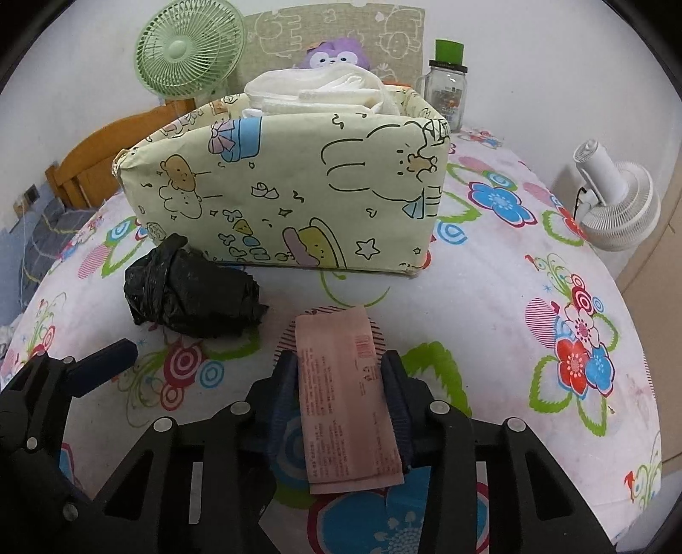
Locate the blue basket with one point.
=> Not in frame.
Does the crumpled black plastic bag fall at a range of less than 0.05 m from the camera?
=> No.
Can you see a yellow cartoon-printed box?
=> Yes.
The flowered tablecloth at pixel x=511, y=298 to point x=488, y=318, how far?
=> 0.03 m.
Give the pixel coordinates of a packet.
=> x=347, y=392
